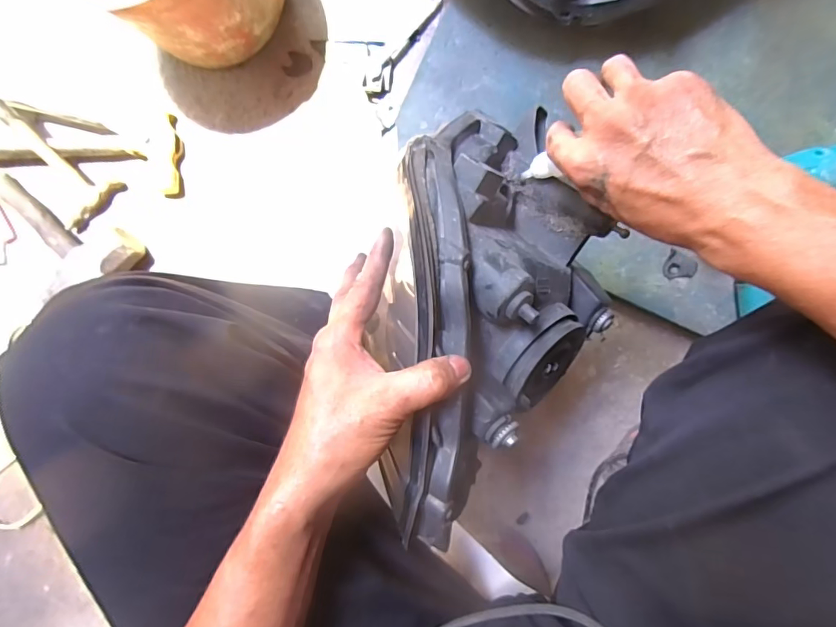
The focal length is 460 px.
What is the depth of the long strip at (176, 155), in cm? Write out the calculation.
Endpoints: (173, 114), (172, 198)
True span ≈ 12.6 cm
Apparent span = √((173 - 172)² + (198 - 114)²) = 84 px
Distance = focal length × true span / apparent span = 460 × 12.6 / 84 = 69.0 cm
